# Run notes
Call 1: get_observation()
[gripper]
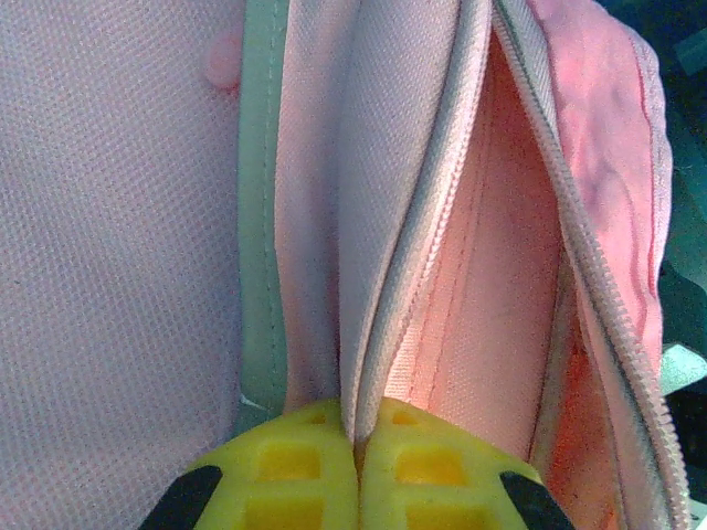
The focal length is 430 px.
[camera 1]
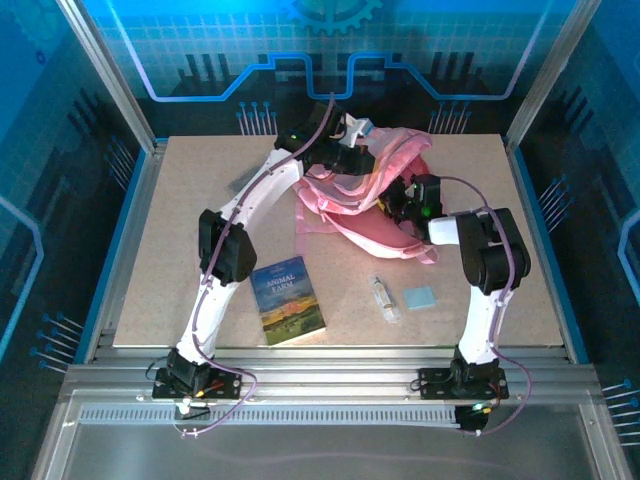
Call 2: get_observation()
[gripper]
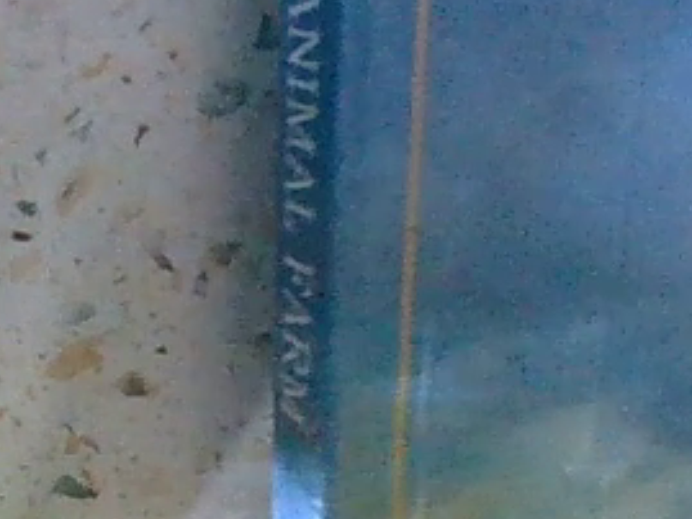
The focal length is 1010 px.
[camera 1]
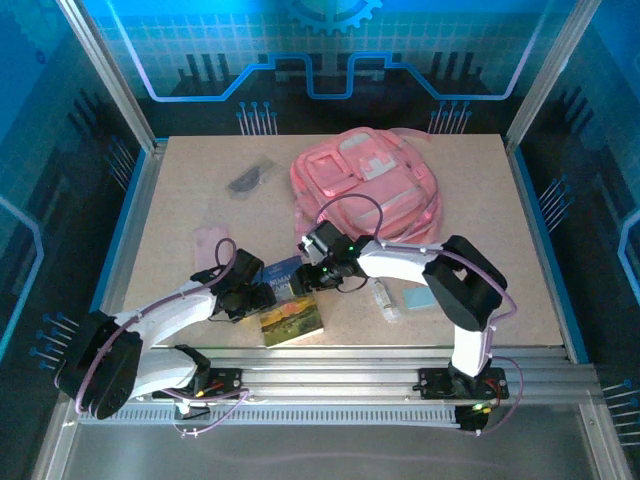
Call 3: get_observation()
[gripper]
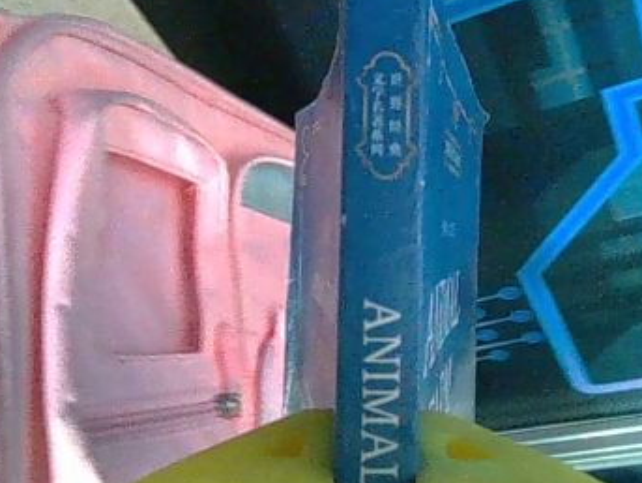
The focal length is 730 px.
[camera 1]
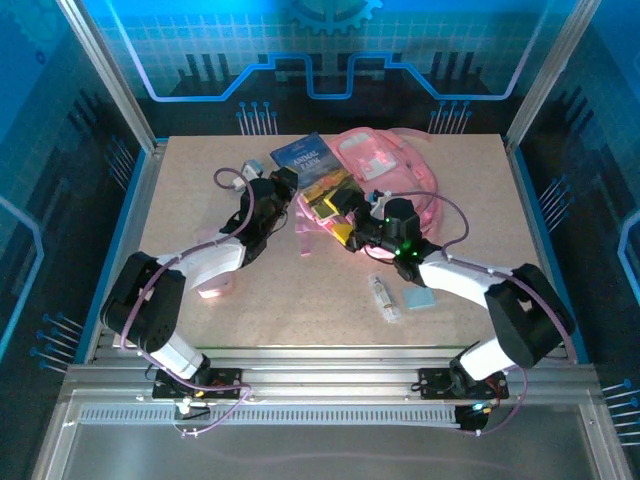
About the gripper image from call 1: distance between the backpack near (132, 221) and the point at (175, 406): 0.046 metres.
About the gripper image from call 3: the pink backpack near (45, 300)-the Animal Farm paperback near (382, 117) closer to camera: The Animal Farm paperback.
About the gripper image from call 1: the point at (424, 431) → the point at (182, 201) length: 0.077 metres.
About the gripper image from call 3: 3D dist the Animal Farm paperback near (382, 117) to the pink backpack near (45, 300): 0.190 metres.
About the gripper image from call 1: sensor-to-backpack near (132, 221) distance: 0.105 metres.
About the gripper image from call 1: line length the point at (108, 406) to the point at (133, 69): 0.083 metres.
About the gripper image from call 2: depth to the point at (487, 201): 0.074 metres.
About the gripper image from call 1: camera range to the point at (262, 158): 0.097 metres.
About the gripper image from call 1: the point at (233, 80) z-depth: 0.107 metres.
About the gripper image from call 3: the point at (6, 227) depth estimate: 0.232 metres.
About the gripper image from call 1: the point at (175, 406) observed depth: 0.101 metres.
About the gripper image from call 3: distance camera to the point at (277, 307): 0.378 metres.
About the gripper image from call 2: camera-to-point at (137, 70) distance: 0.077 metres.
